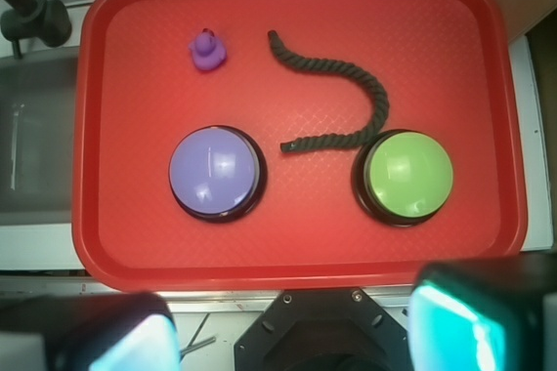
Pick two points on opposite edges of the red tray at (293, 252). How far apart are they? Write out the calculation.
Real size ≈ 40.5 cm
Edges: (75, 135), (517, 120)
Apparent size = √((517 − 75)² + (135 − 120)²) = 442 px
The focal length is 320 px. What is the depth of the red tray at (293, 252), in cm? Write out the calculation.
Distance = focal length × real size ÷ apparent size = 320 × 40.5 ÷ 442 = 29.3 cm
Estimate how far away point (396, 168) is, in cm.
26.0
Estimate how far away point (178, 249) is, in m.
0.287
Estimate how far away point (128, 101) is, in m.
0.296
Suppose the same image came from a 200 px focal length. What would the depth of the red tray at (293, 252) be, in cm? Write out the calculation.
Distance = focal length × real size ÷ apparent size = 200 × 40.5 ÷ 442 = 18.3 cm
